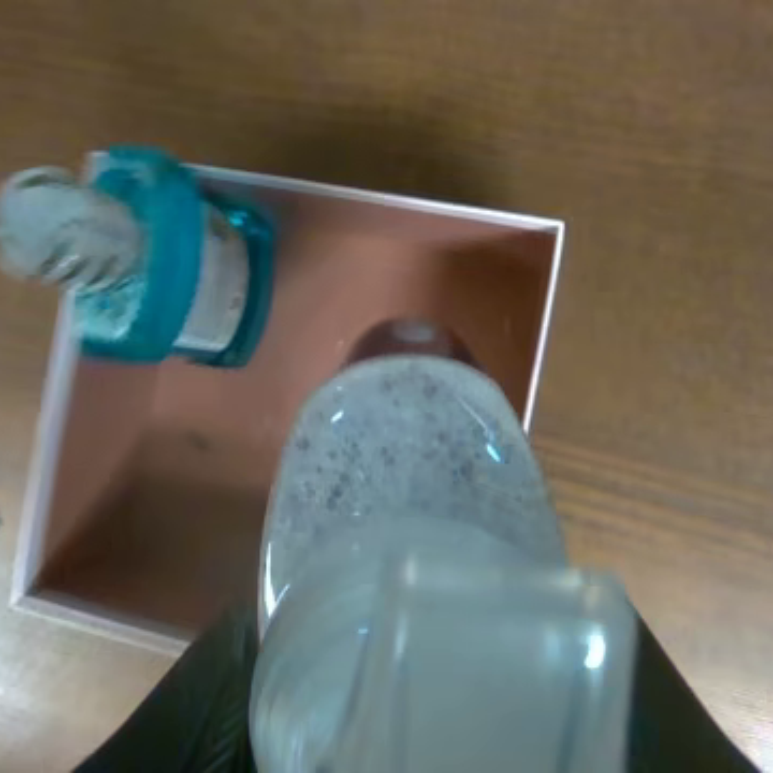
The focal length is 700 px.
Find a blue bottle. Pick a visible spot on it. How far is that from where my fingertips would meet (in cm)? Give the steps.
Where the fingertips would meet: at (376, 640), depth: about 9.5 cm
Blue bottle: at (157, 250), depth: about 23.9 cm
Ahead = object depth - fingertip depth = 23.9 - 9.5 = 14.4 cm
Right of the fingertips: about -7.5 cm
Down from the fingertips: about -8.1 cm
Distance = sqrt(ahead^2 + right^2 + down^2) = sqrt(14.4^2 + (-7.5)^2 + (-8.1)^2) = 18.1 cm
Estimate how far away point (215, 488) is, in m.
0.37
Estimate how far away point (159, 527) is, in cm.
37.4
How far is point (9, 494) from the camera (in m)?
0.39
